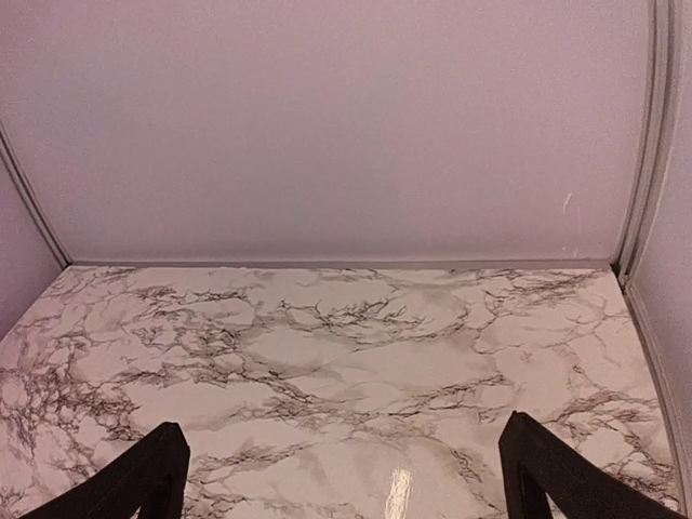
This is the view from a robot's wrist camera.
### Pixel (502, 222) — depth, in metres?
Roughly 0.474 m from the viewpoint.

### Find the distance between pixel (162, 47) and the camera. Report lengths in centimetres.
About 43.2 cm.

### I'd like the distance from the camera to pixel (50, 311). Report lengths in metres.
I'd estimate 0.615 m.

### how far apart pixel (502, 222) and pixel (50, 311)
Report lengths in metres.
Approximately 0.854 m.

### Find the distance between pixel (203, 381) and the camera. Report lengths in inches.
It's about 16.6 in away.

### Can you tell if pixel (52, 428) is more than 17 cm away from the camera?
yes

